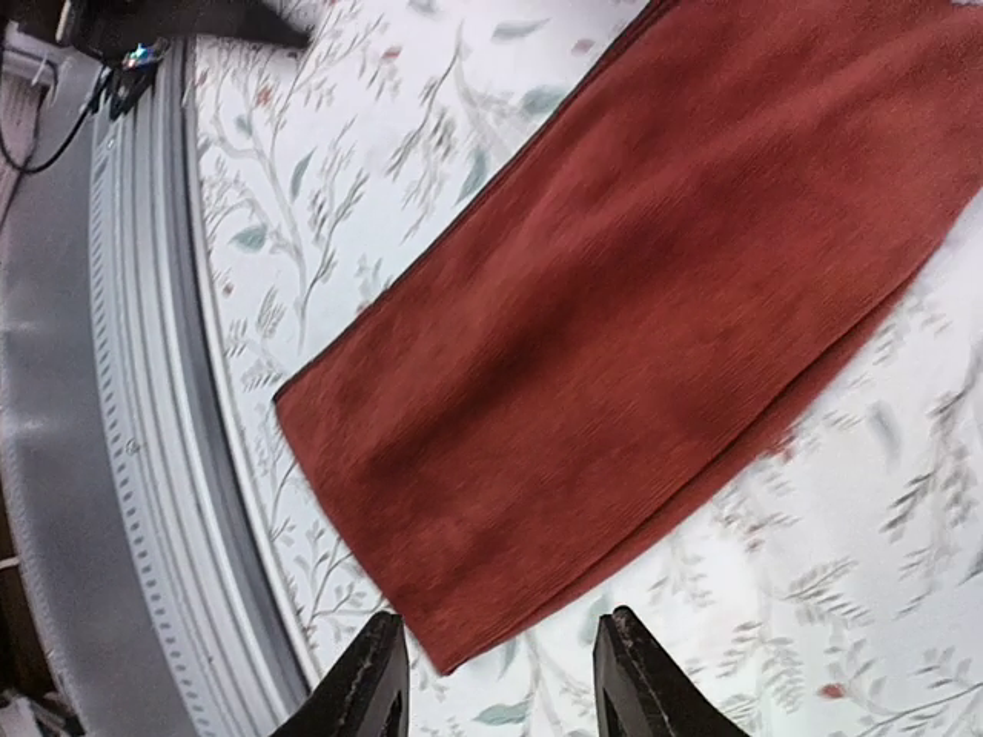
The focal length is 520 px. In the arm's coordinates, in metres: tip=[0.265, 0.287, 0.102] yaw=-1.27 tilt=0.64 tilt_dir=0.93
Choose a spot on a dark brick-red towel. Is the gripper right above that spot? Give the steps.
Dark brick-red towel: pixel (708, 229)
Spot straight below the gripper: (600, 528)
Offset right in the picture ≈ 0.042 m
Offset up in the picture ≈ 0.098 m
Picture right, in the arm's axes = (cos(yaw), sin(yaw)) = (cos(-1.27), sin(-1.27)) = (0.296, -0.955)
Picture up, in the arm's axes = (-sin(yaw), cos(yaw)) = (0.955, 0.296)
Move = offset right × picture right + offset up × picture up = 0.042 × (0.296, -0.955) + 0.098 × (0.955, 0.296) = (0.106, -0.011) m
Target = tip + move = (0.265, 0.287) + (0.106, -0.011) = (0.371, 0.276) m
Length of the move = √(0.106² + (-0.011)²) = 0.107 m
Lined up (within 0.02 m)? 0.107 ≥ 0.02, so no
